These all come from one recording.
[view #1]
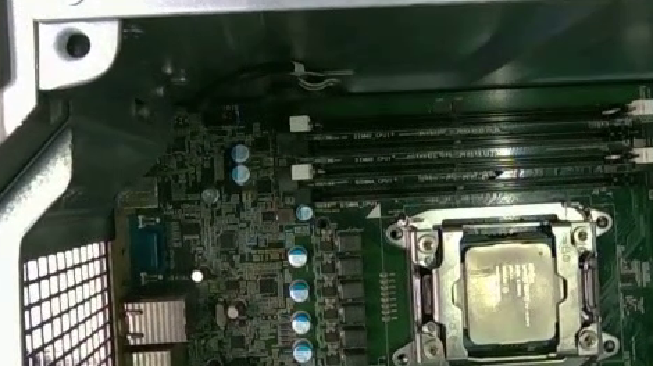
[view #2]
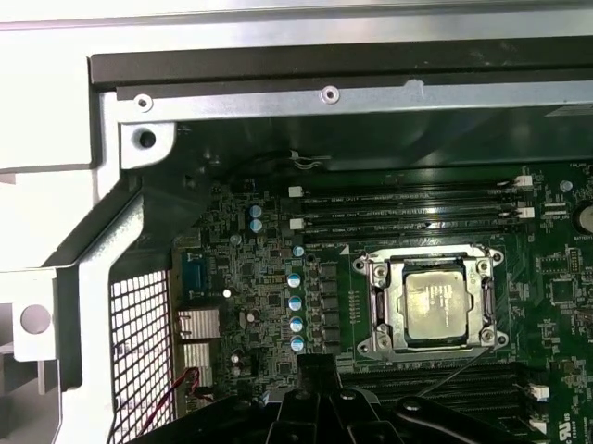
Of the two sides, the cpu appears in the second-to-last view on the right.
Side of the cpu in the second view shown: right.
